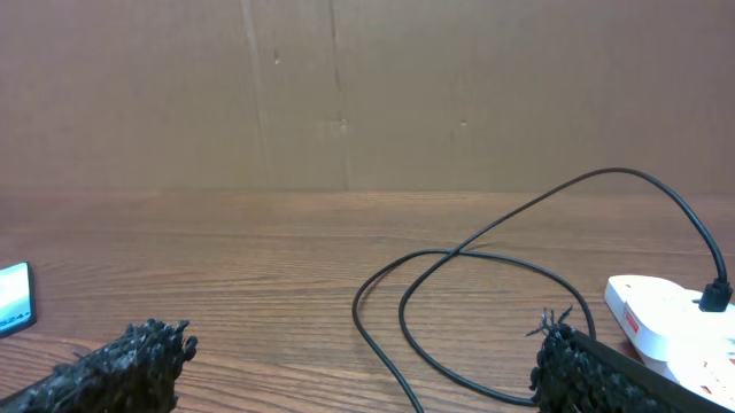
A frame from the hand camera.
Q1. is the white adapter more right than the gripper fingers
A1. yes

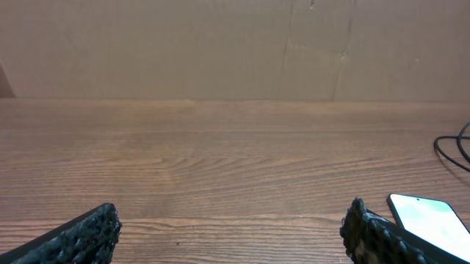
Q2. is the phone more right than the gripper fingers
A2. yes

